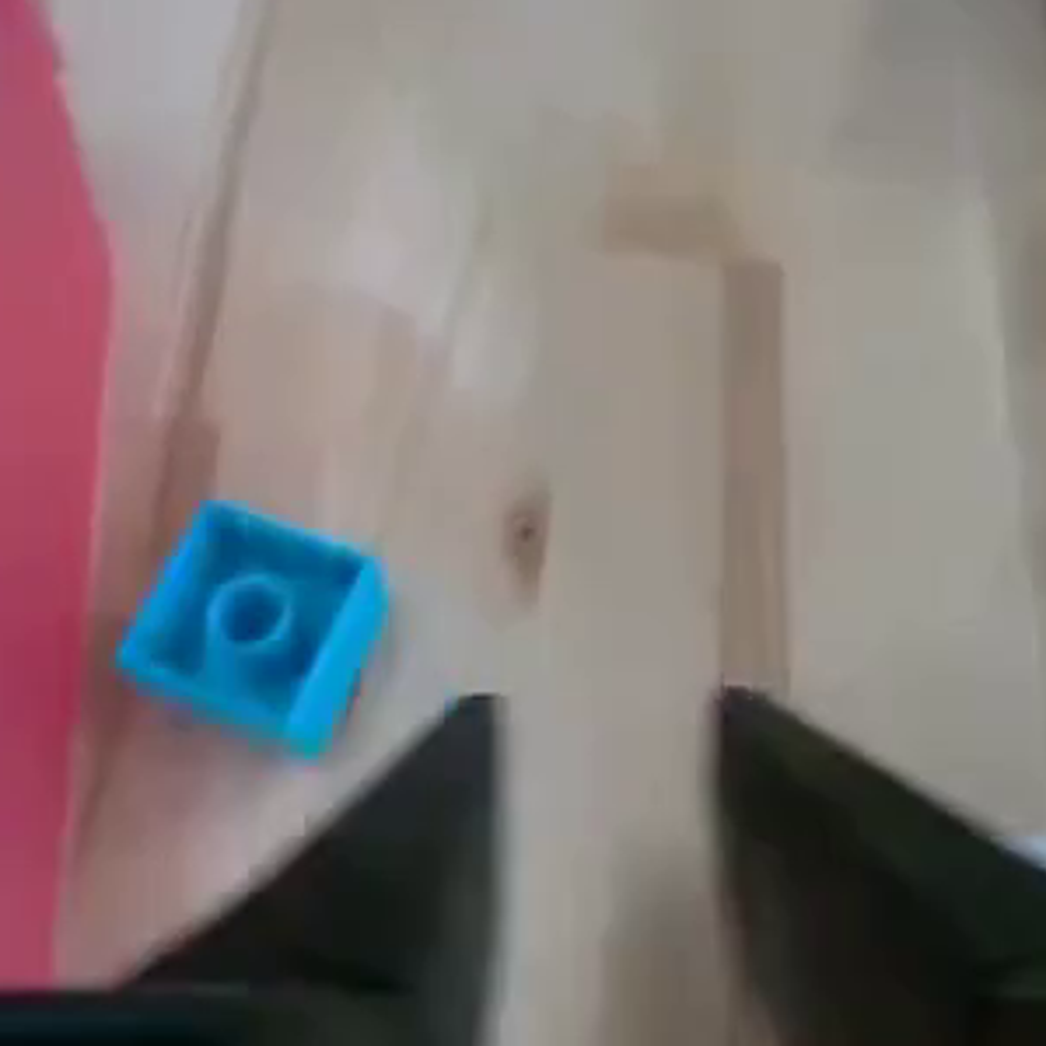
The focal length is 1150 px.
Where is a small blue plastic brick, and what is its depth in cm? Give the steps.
Position in the image: (253, 634)
Endpoints: (162, 580), (360, 668)
Span in pixels = √((360 − 162)² + (668 − 580)²) = 217 px
True span ≈ 3.5 cm
Distance from the camera = focal length × true span ÷ span in pixels = 1150 × 3.5 ÷ 217 = 18.5 cm
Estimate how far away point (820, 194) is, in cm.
24.5
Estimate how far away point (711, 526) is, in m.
0.213
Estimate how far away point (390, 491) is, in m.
0.219
